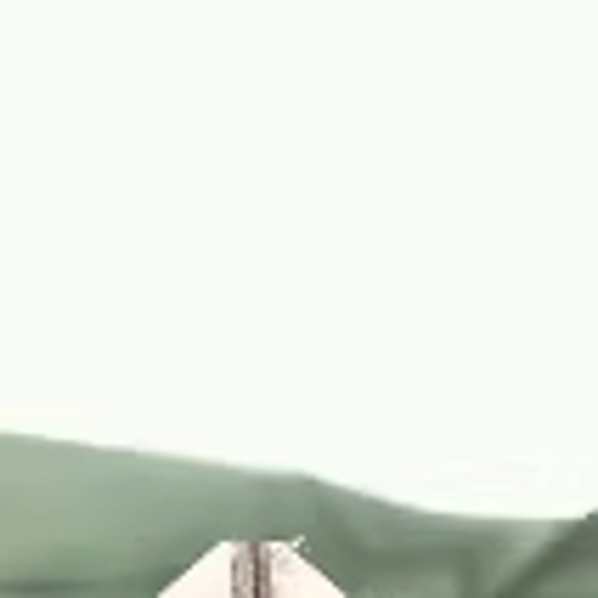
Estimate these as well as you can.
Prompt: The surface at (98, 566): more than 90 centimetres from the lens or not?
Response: no

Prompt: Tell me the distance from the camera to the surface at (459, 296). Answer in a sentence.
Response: The camera sees the surface at (459, 296) at a depth of 62.5 centimetres.

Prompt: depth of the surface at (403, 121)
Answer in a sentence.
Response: The camera sees the surface at (403, 121) at a depth of 59.5 centimetres.

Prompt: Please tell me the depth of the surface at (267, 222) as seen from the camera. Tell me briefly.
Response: The depth of the surface at (267, 222) is 53.5 centimetres.

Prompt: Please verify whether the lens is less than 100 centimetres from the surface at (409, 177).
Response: yes

